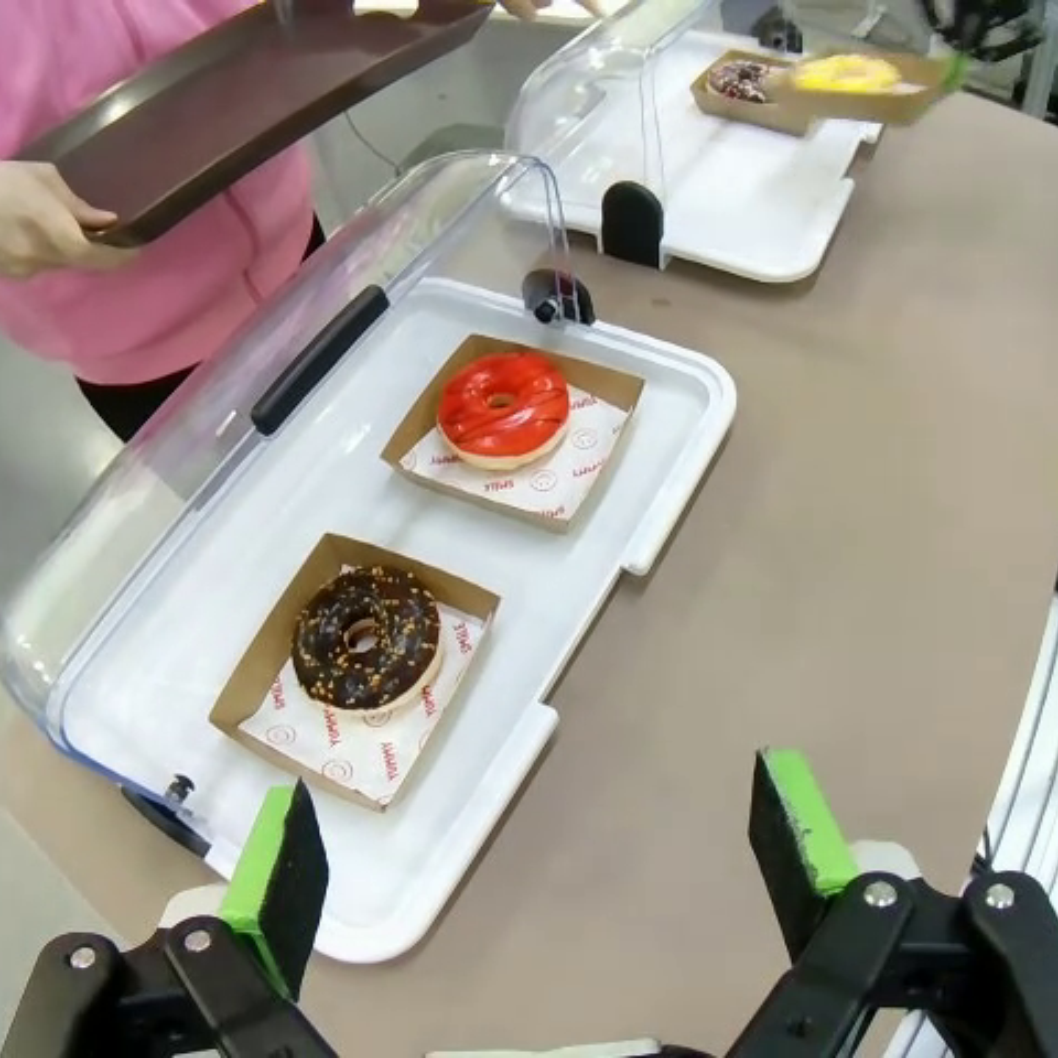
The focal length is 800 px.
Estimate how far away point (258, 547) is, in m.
0.541
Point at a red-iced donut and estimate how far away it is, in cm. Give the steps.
Position in the image: (505, 406)
Opposite edges: (444, 440), (562, 381)
Apparent size = √((562 − 444)² + (440 − 381)²) = 132 px
Actual size ≈ 9.1 cm
Distance = focal length × actual size ÷ apparent size = 800 × 9.1 ÷ 132 = 55.2 cm
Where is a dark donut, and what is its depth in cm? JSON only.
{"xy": [378, 605], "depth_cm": 46.9}
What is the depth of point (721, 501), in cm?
51.7
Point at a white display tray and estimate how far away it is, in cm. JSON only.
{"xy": [139, 688], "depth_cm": 49.6}
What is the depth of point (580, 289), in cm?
55.9
